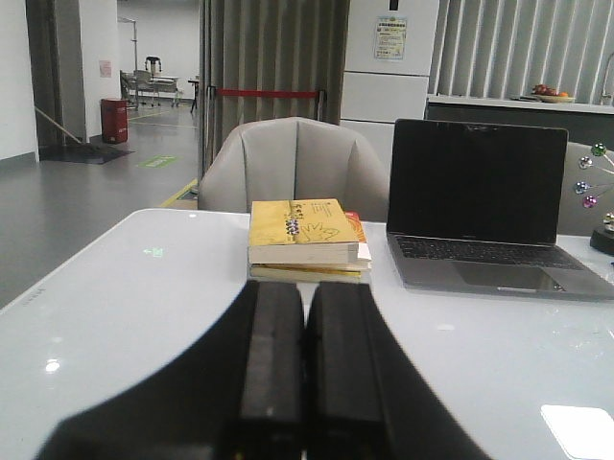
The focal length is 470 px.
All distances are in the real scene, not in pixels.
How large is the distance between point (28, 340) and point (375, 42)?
3.015 m

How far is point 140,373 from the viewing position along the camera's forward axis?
0.436 meters

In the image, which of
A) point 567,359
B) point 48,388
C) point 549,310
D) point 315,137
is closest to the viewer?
point 48,388

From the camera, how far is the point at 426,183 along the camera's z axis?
32.69 inches

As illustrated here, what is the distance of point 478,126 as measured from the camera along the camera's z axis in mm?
819

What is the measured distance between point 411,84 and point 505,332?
2.836 metres

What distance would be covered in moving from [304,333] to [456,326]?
0.504 meters

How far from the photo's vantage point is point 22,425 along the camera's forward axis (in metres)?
0.366

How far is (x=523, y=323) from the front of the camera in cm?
57.3

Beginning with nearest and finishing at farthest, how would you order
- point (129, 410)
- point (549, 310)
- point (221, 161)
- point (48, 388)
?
point (129, 410), point (48, 388), point (549, 310), point (221, 161)

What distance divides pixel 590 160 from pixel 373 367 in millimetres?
928

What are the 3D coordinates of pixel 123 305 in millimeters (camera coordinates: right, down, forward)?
(-217, 113, 555)

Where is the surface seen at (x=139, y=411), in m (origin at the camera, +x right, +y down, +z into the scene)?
(-0.023, 0.028, 0.066)

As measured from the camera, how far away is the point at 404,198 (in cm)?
83.4

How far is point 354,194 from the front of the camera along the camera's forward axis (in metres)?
1.176

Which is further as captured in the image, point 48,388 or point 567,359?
point 567,359

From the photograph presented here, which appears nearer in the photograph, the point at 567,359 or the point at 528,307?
the point at 567,359

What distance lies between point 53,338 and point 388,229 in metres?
0.550

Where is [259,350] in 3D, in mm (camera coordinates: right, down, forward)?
(-9, 26, 87)

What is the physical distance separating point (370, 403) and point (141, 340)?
1.522 ft

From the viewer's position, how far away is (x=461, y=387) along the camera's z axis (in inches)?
17.53

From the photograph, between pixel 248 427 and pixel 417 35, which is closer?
pixel 248 427

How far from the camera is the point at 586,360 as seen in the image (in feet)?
1.653
